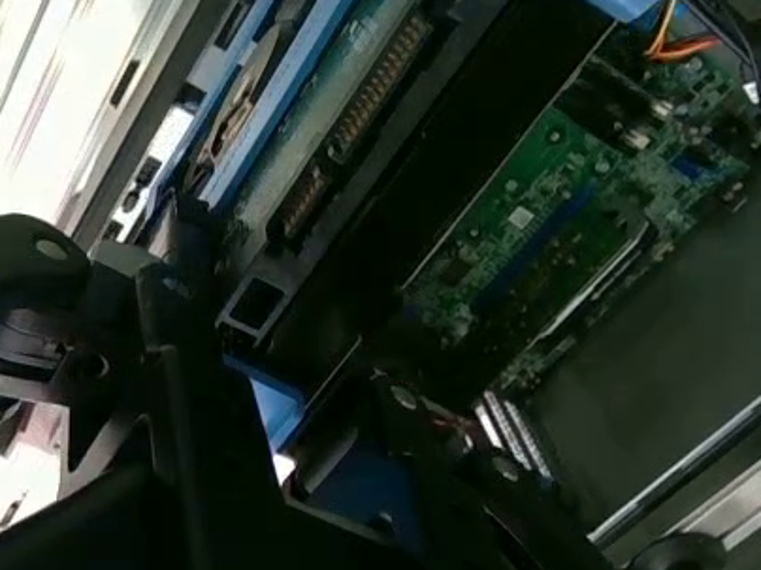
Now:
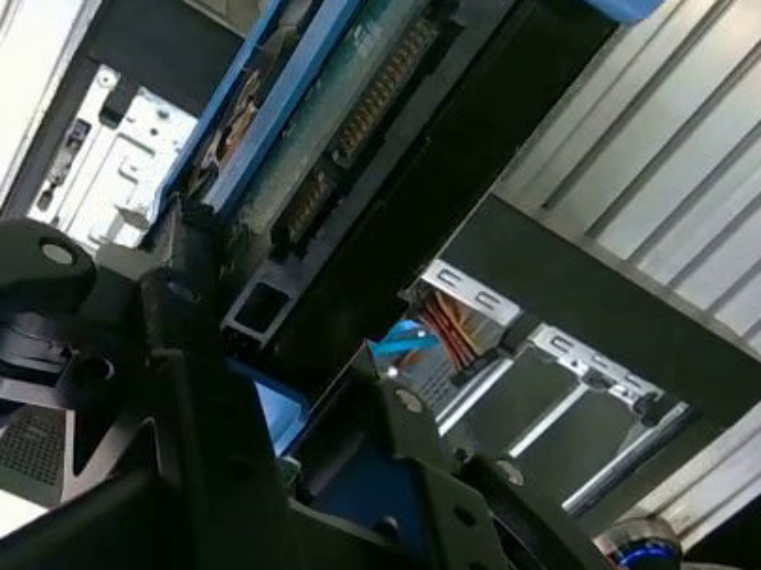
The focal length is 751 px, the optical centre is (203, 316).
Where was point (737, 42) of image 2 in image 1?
out of view
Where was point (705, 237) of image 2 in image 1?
out of view
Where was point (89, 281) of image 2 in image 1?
on the gripper
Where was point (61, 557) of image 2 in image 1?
on the gripper
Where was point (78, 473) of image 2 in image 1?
on the gripper
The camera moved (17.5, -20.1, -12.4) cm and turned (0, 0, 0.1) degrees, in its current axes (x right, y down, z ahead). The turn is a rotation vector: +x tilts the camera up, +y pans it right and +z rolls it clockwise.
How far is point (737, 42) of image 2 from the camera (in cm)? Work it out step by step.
Match in image 1: out of view, so can't triangulate
Depth: about 44.1 cm
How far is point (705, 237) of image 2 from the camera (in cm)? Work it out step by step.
Match in image 1: out of view, so can't triangulate
Depth: about 50.7 cm
